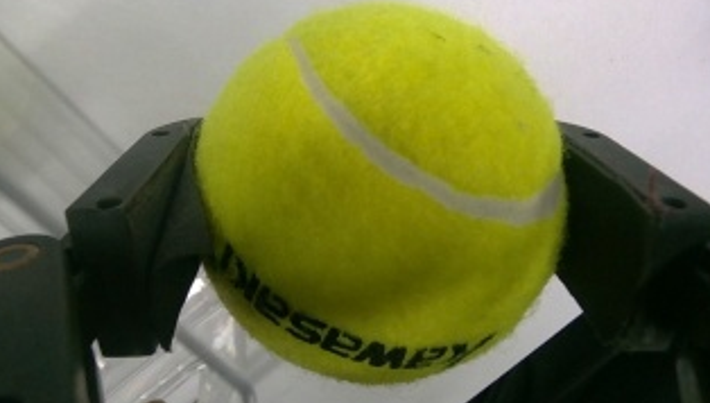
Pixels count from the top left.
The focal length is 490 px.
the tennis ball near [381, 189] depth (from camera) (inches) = 3
